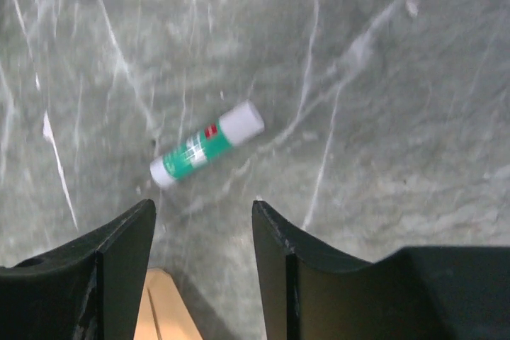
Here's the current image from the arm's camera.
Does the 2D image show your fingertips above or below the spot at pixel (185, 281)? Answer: Above
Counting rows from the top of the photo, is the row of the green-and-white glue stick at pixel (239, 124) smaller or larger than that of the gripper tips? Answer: Smaller
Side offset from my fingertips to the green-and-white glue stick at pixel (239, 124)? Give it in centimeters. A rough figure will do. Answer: 2cm right
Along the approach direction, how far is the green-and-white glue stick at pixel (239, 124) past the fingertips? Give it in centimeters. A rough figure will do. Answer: Roughly 6cm
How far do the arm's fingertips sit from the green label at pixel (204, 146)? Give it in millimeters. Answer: Roughly 56mm
